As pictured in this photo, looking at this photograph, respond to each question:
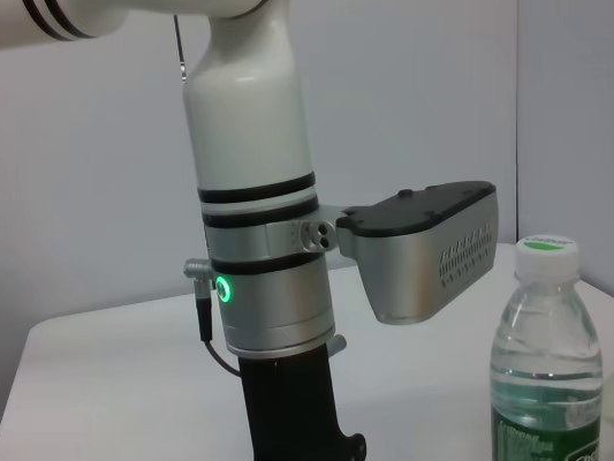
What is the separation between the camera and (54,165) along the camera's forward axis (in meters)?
0.762

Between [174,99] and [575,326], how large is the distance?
53.1 centimetres

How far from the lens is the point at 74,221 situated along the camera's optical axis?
78.5 centimetres

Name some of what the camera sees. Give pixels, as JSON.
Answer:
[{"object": "clear bottle", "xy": [543, 393]}]

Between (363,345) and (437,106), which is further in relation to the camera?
(437,106)

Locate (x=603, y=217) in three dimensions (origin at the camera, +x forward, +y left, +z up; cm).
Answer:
(74.2, -31.0, 1.4)

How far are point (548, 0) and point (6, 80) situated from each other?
0.587 meters

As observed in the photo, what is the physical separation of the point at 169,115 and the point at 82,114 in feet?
0.305

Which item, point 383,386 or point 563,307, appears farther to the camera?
point 383,386

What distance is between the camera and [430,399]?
0.572 meters

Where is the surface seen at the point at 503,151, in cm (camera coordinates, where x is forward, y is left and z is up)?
(89.2, -25.0, 10.0)

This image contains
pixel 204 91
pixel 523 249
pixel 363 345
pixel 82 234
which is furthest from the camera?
pixel 82 234

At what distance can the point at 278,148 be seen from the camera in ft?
1.050

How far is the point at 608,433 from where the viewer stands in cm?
50.8

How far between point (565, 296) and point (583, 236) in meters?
0.441

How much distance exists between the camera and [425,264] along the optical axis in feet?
0.980

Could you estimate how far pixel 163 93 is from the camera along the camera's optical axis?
2.523ft

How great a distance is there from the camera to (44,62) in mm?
731
